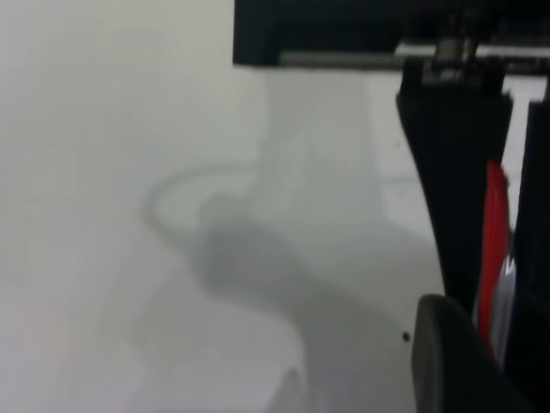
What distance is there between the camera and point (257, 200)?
0.943 ft

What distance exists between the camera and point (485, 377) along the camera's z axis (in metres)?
0.09

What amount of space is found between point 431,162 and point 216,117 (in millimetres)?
198

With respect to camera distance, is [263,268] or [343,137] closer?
[263,268]

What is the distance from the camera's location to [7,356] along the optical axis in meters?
0.25

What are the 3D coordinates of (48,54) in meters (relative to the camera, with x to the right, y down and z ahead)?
(-0.140, -0.095, 0.320)

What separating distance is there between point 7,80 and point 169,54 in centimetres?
9.5

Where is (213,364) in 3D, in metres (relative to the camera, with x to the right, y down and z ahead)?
(-0.032, 0.072, 0.250)

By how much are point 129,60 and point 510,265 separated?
26.7 centimetres

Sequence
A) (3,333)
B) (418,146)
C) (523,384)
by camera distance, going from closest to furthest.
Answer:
1. (523,384)
2. (418,146)
3. (3,333)

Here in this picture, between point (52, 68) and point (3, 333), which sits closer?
point (3, 333)

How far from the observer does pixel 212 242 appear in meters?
0.28

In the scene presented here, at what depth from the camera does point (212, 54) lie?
33.0 cm

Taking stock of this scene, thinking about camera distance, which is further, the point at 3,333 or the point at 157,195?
the point at 157,195

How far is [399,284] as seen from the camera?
27.5 centimetres

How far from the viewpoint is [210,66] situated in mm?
325

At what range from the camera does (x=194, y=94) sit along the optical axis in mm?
316

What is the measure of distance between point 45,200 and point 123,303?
7.2 centimetres

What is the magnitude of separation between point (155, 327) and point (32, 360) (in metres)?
0.06

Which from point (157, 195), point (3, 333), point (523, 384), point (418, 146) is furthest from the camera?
point (157, 195)

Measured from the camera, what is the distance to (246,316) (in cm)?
26.0

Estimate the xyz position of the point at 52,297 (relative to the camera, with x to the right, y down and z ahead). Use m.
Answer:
(-0.112, 0.041, 0.260)

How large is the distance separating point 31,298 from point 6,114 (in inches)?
4.40
